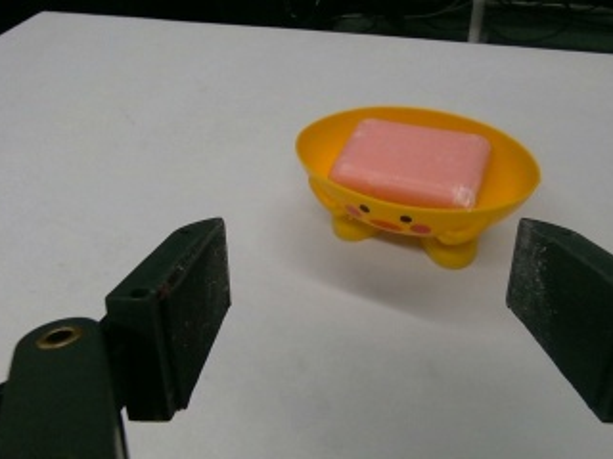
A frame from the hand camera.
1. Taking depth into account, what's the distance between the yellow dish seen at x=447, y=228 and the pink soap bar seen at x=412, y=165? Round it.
It's about 0.04 metres.
